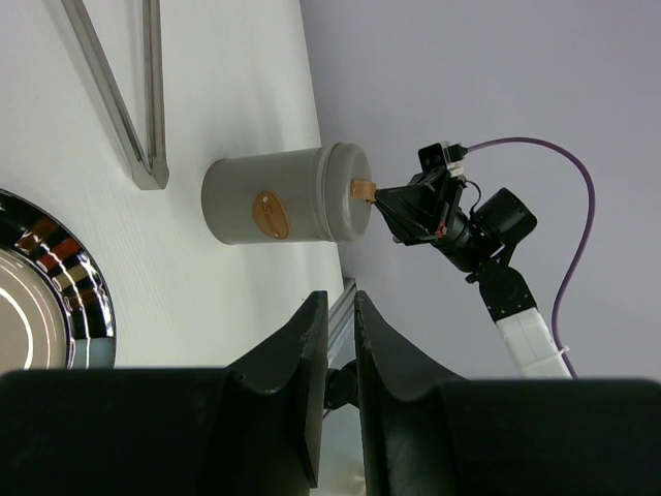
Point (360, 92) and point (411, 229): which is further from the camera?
point (360, 92)

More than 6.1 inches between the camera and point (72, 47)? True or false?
true

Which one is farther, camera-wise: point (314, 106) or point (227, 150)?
point (314, 106)

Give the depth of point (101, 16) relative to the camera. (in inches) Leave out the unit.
13.4

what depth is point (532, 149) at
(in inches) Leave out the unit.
26.8

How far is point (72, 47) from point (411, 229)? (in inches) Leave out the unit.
14.5

